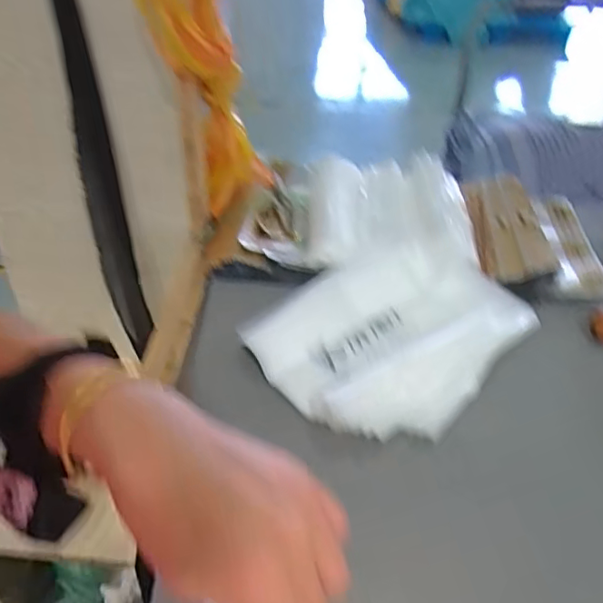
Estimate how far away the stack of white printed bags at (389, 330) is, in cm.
63.5
